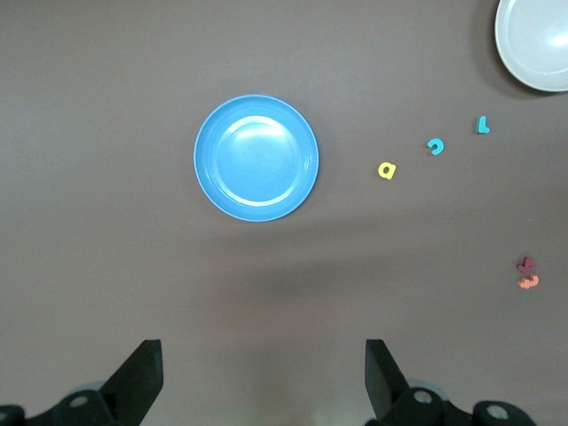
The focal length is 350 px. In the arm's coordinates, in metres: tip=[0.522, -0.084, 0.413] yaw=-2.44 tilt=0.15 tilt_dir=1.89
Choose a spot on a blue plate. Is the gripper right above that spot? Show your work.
Blue plate: at (255, 154)
Where the gripper would land: (294, 198)
Error right in the image ≈ -0.063 m
Error up in the image ≈ 0.069 m
Image right, in the arm's axes = (cos(yaw), sin(yaw)) = (cos(-2.44), sin(-2.44)) = (-0.764, -0.645)
Image up, in the arm's axes = (-sin(yaw), cos(yaw)) = (0.645, -0.764)
Move = error right × image right + error up × image up = -0.063 × (-0.764, -0.645) + 0.069 × (0.645, -0.764) = (0.093, -0.012) m
New position = tip + move = (0.522, -0.084) + (0.093, -0.012) = (0.615, -0.096) m
Length of the move = √(0.093² + (-0.012)²) = 0.094 m
Lined up (within 0.02 m)? 0.094 ≥ 0.02, so no
